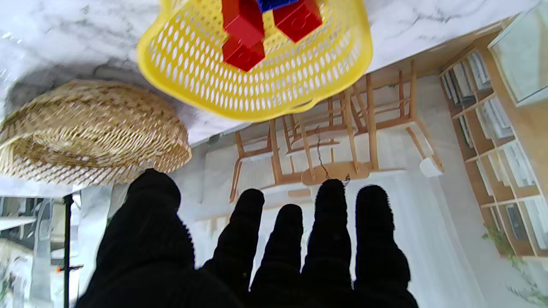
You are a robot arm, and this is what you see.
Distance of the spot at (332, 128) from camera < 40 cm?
No
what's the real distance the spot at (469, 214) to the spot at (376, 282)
It's about 61.2 cm.
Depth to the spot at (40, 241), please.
The spot at (40, 241) sits about 141.5 cm away.
